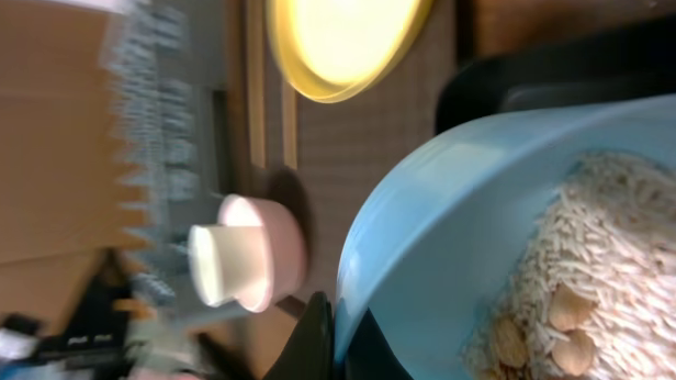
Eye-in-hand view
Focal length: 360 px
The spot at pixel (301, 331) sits 74 millimetres from the camera.
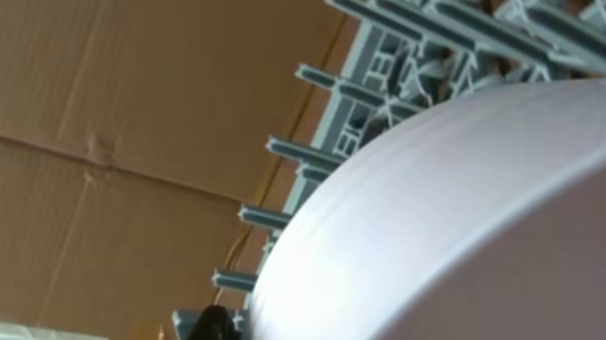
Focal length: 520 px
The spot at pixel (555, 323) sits 136 millimetres from the camera.
